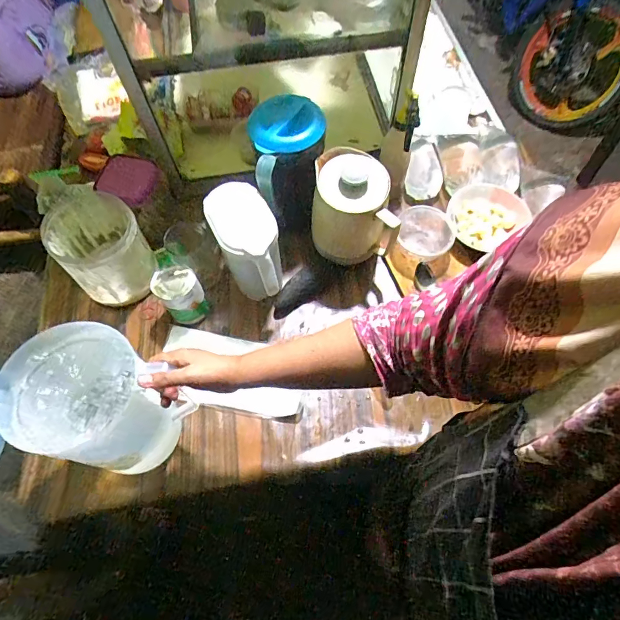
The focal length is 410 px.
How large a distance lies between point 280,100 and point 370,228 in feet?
0.830

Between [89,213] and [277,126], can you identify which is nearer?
[277,126]

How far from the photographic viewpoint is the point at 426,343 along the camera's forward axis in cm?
37.6

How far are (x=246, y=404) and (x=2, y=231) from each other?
1334 millimetres

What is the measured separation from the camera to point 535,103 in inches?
66.62

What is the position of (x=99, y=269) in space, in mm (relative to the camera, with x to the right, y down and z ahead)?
(-344, -67, 684)

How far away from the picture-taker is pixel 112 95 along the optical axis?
95.5 centimetres

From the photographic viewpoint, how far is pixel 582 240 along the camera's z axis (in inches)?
8.63

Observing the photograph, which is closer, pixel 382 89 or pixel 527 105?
pixel 382 89

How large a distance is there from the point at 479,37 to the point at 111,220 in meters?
1.842

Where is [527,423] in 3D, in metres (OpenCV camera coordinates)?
(0.128, 0.067, 0.242)

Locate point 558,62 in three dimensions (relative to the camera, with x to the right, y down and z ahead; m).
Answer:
(0.939, -0.934, 1.559)

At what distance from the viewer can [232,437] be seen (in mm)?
697

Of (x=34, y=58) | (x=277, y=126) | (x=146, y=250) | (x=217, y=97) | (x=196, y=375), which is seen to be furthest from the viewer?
(x=34, y=58)

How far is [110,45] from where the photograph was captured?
59.3 cm

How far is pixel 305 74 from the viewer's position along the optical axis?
0.925m

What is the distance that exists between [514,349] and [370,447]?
0.486 m

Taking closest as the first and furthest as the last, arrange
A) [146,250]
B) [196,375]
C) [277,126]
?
[196,375] → [277,126] → [146,250]

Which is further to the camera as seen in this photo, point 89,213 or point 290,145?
point 89,213

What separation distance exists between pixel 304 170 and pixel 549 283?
533mm

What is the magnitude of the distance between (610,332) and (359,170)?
1.695 ft

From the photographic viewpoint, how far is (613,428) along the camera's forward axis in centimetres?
18.1

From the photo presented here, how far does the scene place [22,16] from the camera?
1.503 m
